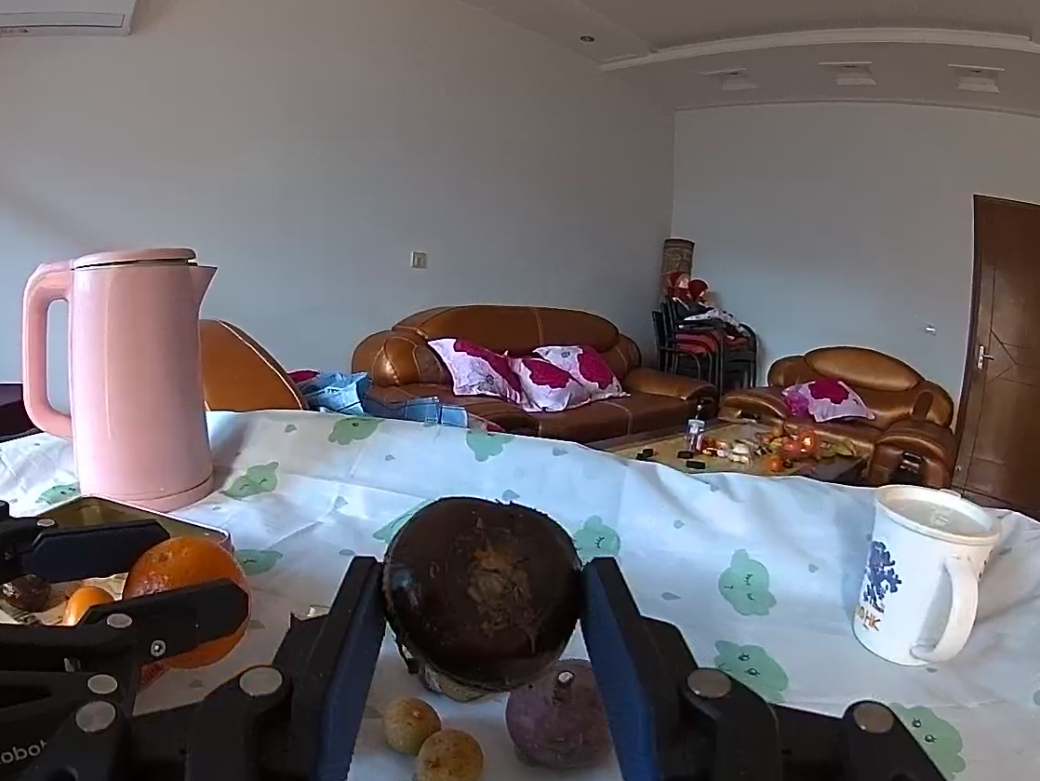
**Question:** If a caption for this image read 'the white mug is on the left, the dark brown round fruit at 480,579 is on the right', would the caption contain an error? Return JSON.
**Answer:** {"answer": "yes"}

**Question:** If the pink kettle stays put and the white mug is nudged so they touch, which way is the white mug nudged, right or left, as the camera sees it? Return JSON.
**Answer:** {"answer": "left"}

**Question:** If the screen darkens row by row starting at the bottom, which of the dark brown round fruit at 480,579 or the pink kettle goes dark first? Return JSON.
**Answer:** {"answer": "the dark brown round fruit"}

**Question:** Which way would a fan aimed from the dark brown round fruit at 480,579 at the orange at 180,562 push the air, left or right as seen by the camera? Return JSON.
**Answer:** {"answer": "left"}

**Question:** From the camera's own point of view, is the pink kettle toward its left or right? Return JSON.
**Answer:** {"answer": "left"}

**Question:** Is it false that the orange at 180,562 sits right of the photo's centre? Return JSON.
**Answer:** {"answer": "yes"}

